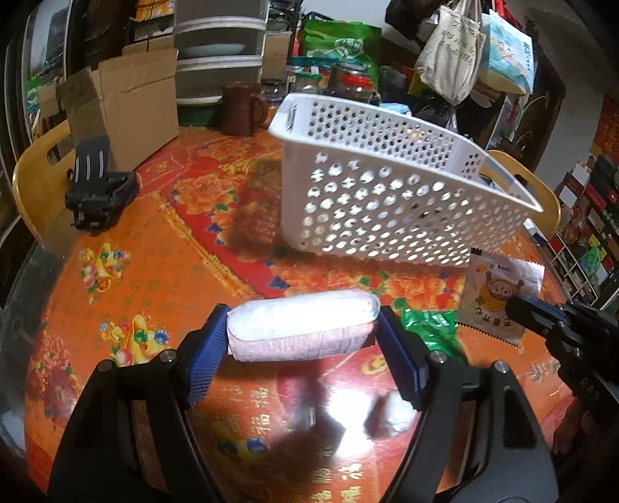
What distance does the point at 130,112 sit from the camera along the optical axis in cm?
25.7

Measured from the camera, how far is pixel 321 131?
12.60 inches

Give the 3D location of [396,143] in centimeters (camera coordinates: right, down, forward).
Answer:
(14.6, -15.8, 32.8)

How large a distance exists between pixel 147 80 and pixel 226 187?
25.7 centimetres

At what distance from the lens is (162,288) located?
19.0 cm

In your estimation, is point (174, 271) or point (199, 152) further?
point (199, 152)

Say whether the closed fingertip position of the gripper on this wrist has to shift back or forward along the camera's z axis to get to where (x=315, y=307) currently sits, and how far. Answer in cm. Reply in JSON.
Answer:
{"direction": "back", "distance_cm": 1.9}

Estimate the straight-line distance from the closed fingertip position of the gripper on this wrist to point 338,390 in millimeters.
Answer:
82

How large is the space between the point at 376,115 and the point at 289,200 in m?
0.227

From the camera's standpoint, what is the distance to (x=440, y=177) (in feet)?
0.490

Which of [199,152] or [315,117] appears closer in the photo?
[315,117]

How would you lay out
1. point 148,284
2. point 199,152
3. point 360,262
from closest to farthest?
1. point 148,284
2. point 360,262
3. point 199,152

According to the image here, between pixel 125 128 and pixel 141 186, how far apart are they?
0.104 meters

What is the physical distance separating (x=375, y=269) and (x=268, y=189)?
0.586ft

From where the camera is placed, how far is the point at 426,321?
7.47 inches

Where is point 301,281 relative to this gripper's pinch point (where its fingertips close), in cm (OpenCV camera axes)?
(-0.1, -0.1, 9.1)

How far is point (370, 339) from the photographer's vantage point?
4.35 inches

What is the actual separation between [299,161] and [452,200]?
0.126 m

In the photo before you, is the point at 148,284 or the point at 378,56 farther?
the point at 378,56

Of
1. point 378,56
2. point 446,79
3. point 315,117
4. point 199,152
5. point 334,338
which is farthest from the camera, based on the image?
point 378,56

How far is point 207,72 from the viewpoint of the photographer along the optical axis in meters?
0.397

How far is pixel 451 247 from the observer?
21.5 cm

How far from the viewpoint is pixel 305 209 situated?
190 millimetres

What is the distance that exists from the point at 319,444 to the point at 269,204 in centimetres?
26.3

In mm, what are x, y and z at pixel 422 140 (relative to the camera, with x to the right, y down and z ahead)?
(190, -167, 319)

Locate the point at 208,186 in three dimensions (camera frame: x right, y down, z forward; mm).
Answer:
(-132, -81, 309)

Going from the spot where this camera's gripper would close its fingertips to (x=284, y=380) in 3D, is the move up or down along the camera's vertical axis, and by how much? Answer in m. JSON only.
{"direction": "down", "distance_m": 0.065}
